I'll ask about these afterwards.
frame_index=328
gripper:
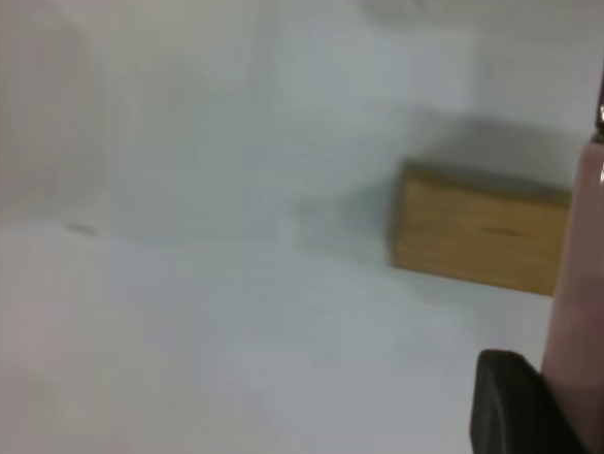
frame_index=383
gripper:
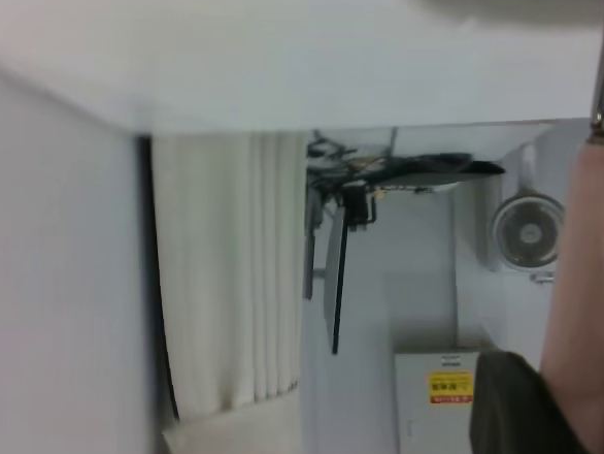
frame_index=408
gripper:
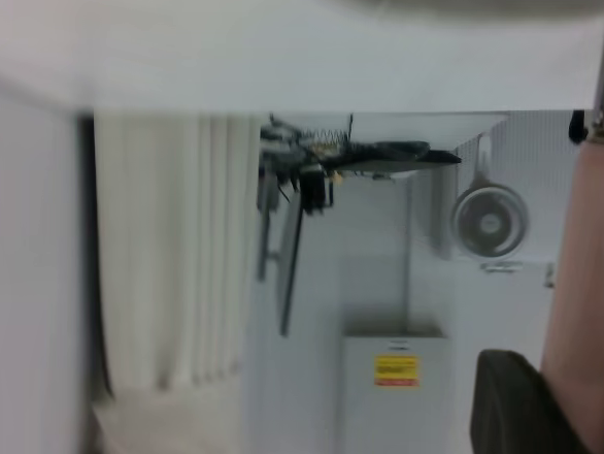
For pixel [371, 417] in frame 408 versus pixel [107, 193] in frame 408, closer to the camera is pixel [107, 193] in frame 408.
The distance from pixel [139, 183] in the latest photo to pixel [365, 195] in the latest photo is 1842 millimeters.
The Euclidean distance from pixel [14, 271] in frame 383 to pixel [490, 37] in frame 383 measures 368 millimeters.
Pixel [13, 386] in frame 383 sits 464 millimeters from the camera.
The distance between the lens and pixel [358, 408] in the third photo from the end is 269 millimeters.
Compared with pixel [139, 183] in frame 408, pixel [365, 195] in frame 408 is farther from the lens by 1791 millimeters.
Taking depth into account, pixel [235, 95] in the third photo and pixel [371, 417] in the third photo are 2093 millimeters apart.
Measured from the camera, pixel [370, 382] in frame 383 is 2456 millimeters away.
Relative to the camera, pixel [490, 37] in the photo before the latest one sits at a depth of 376 millimeters.
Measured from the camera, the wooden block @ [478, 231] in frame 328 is 213 millimeters away.
